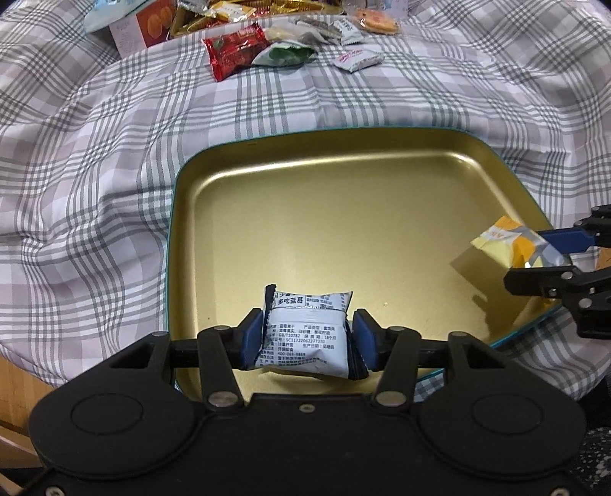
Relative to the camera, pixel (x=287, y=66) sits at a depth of 29.0 cm.
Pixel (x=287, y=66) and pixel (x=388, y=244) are 24.5 cm apart.
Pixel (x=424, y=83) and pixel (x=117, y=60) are 50.8 cm apart.
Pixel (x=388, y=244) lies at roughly 21.5 cm from the camera.
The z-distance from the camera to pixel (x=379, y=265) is 20.7 cm.
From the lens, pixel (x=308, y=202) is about 23.2 cm away.
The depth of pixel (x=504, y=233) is 17.0 cm.
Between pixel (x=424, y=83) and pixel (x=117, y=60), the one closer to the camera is pixel (x=424, y=83).
